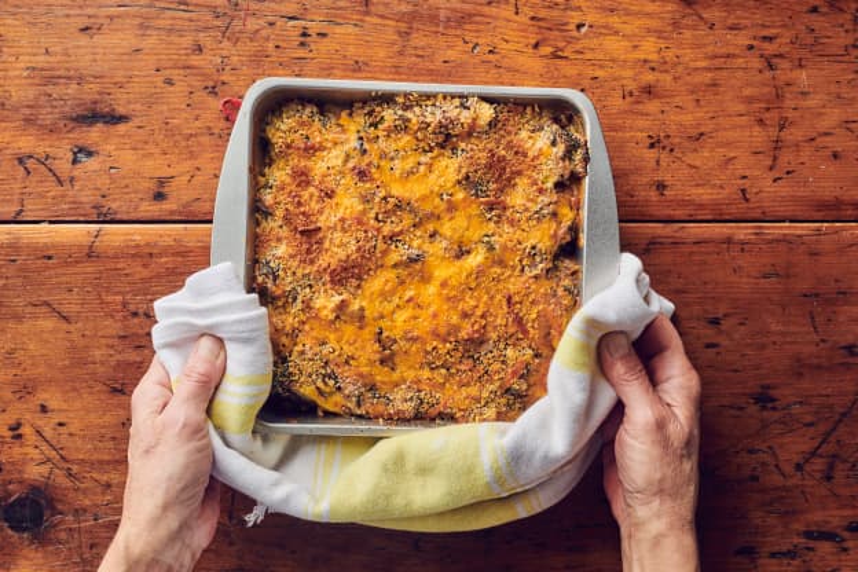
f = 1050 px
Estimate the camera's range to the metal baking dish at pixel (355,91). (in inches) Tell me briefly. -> The metal baking dish at pixel (355,91) sits 27.4 in from the camera.
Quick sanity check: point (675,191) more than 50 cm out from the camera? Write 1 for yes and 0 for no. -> 1
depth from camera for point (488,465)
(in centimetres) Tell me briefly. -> From the lens, point (488,465) is about 68.8 cm away.
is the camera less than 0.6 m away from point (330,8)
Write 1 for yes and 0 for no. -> 0
